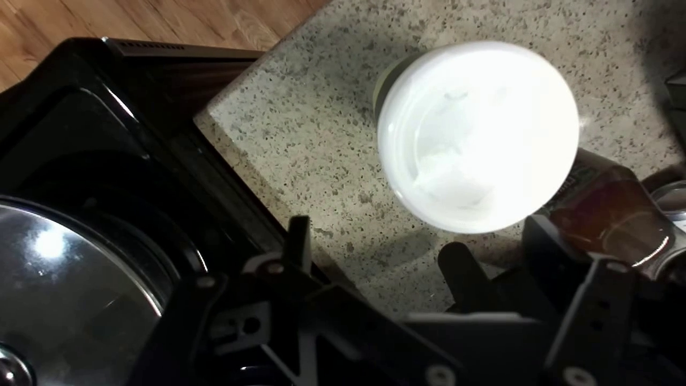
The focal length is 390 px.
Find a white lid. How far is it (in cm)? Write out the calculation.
Pixel: (479, 116)
Edges: (379, 150), (578, 124)
Size in the image = sqrt((578 - 379)**2 + (150 - 124)**2) = 201 px
True size ~ 8.8 cm
Distance from the camera = focal length * true size / size in the image = 390 * 8.8 / 201 = 17.1 cm
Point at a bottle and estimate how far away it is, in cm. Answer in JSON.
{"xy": [608, 219], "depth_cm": 24.3}
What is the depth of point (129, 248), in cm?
30.4
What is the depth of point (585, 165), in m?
0.283
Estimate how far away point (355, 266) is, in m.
0.424
